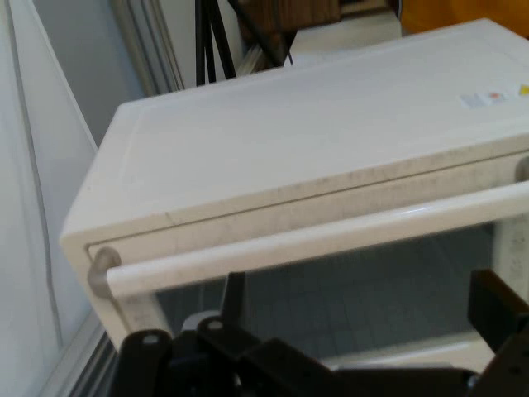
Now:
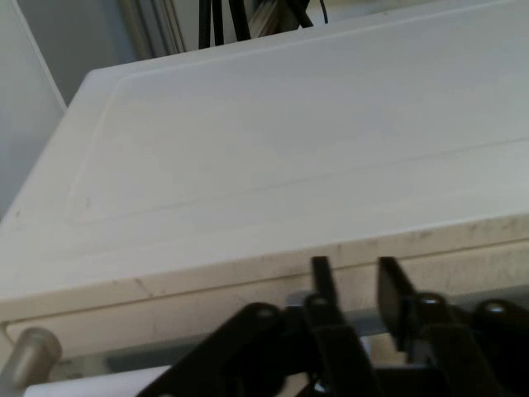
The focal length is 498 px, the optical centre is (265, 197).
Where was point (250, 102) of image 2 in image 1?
[233, 118]
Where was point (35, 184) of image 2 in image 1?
[94, 173]
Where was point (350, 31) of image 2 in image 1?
[305, 70]
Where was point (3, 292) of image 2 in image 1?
[87, 225]
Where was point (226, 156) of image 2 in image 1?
[217, 149]
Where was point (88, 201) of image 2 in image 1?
[131, 179]
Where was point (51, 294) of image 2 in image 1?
[116, 224]
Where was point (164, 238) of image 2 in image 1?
[181, 193]
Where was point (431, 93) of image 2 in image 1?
[348, 107]
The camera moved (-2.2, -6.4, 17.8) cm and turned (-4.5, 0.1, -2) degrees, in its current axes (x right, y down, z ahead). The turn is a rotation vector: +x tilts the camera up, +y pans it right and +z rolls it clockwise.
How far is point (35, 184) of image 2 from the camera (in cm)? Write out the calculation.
Match in image 1: (94, 173)
Lens distortion: small
Without the rotation = (94, 173) rotated by (4.5, -0.1, 2) degrees = (93, 128)
Disparity in x = 93 - 35 = 58 px
Pixels from centre = 93 - 265 = -172 px
Depth = (focal length * move right - pixels from centre * move ahead) / disparity = (498 * (-2.2) - (-172) * 17.8) / 58 = (-1095.6 - (-3061.6)) / 58 = 1966 / 58 = 33.9 cm
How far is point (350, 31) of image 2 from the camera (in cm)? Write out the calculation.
Match in image 1: (305, 70)
Lens distortion: small
Without the rotation = (305, 70) rotated by (4.5, -0.1, 2) degrees = (310, 29)
Disparity in x = 310 - 350 = -40 px
Pixels from centre = 310 - 265 = 45 px
Depth = (focal length * move right - pixels from centre * move ahead) / disparity = (498 * (-2.2) - 45 * 17.8) / (-40) = (-1095.6 - 801) / (-40) = -1896.6 / (-40) = 47.4 cm
